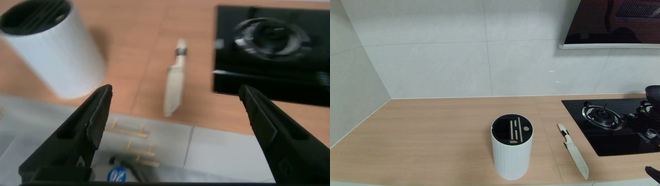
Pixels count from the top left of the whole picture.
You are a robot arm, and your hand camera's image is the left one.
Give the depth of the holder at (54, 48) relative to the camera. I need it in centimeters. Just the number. 33.5
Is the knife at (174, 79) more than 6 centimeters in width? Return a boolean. False
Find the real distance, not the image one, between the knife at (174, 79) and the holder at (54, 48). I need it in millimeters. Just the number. 278
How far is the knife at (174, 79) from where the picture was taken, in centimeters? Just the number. 45.2
